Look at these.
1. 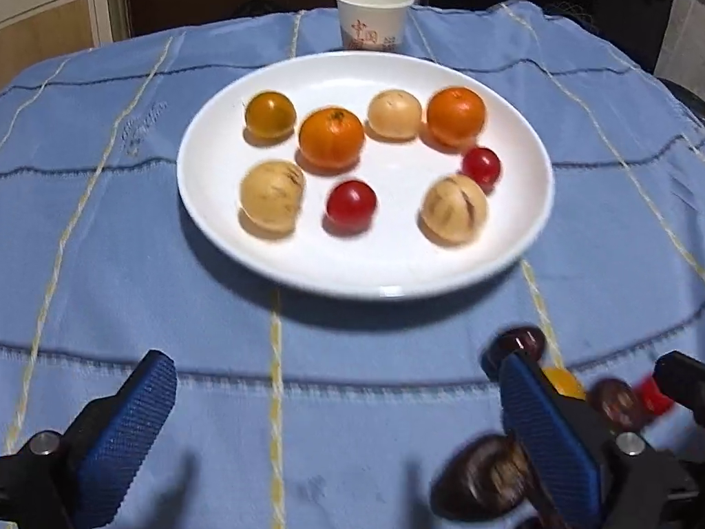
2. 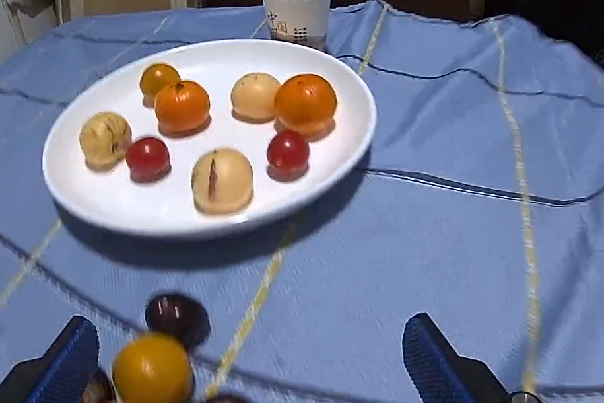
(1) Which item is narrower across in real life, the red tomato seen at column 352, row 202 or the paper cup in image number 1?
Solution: the red tomato
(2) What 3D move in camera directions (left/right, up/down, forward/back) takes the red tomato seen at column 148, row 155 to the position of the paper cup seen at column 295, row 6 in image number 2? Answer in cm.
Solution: right 11.2 cm, up 15.2 cm, forward 7.1 cm
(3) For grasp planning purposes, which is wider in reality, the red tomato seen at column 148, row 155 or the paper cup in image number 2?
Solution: the paper cup
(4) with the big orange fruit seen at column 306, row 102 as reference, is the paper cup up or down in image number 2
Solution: up
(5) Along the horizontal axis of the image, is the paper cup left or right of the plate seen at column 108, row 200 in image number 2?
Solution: right
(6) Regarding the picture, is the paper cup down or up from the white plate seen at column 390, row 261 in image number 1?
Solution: up
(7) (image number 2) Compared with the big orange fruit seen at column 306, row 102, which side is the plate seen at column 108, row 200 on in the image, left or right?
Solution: left
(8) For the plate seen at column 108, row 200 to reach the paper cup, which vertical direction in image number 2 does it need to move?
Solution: up
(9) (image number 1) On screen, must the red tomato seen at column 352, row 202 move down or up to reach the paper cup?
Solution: up
